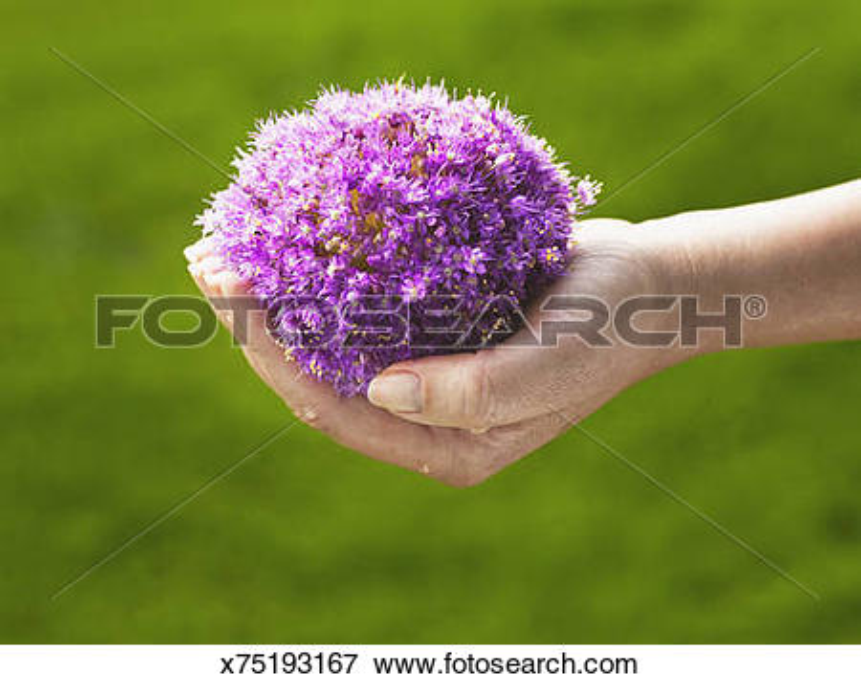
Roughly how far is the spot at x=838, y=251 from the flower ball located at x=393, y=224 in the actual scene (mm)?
181 millimetres

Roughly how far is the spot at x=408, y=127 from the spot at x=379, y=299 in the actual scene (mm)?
57 millimetres

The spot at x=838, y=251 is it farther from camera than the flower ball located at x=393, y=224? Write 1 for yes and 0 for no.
1

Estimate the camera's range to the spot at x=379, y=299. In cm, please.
47.4 centimetres

